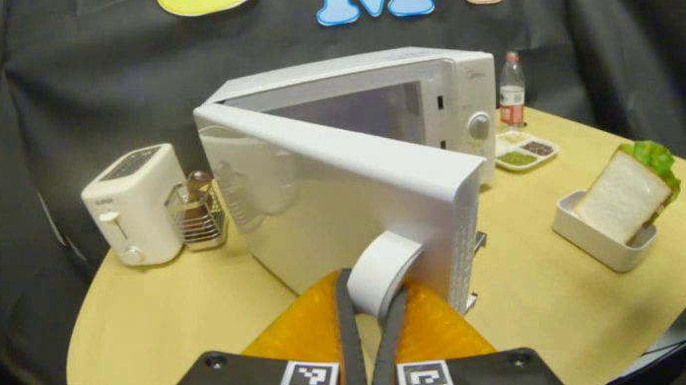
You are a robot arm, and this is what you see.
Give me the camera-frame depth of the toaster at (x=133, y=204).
It's 42.3 centimeters away.
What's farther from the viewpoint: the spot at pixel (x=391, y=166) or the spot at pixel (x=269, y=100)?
The spot at pixel (x=269, y=100) is further away.
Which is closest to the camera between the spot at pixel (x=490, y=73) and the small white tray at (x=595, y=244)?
The small white tray at (x=595, y=244) is nearer.
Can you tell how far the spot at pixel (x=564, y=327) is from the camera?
The depth is 25.9 centimeters.
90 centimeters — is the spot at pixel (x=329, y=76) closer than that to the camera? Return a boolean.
true
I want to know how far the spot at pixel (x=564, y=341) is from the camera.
24.2 centimeters from the camera.
